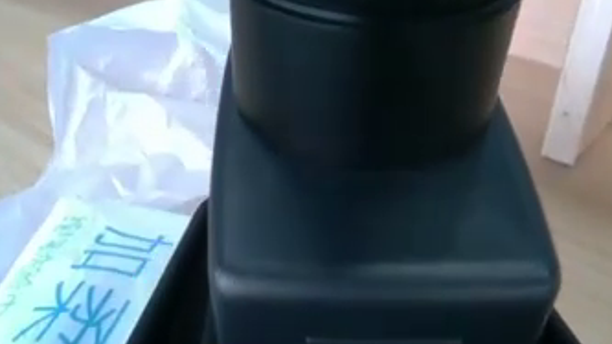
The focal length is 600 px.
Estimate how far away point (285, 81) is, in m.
0.066
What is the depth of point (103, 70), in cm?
23.9
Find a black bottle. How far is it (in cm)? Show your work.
Position in the image: (386, 269)
Edges: (210, 217), (543, 217)
Apparent size = 543 - 210 = 333 px
Physical size ≈ 3.8 cm
Depth = focal length * physical size / apparent size = 600 * 3.8 / 333 = 6.8 cm
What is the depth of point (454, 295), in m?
0.062
